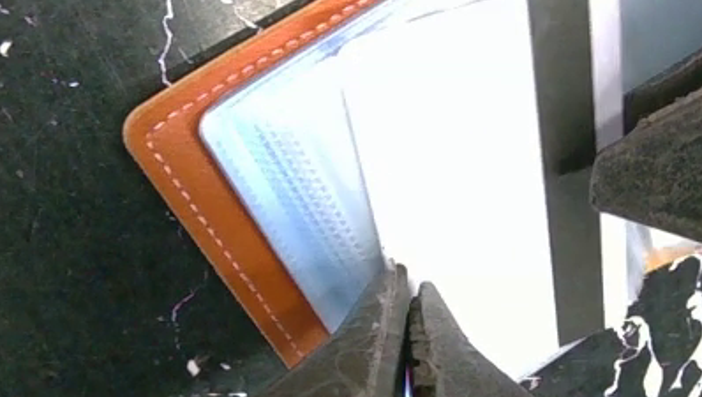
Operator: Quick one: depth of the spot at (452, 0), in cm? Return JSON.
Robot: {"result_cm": 13.6}
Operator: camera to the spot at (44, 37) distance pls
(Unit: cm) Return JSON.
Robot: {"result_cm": 12.7}
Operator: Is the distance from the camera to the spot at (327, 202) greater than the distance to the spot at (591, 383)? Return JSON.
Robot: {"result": false}
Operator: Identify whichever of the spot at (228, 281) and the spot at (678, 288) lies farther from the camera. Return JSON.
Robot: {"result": "spot at (678, 288)"}
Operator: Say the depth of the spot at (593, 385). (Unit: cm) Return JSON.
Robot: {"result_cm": 20.9}
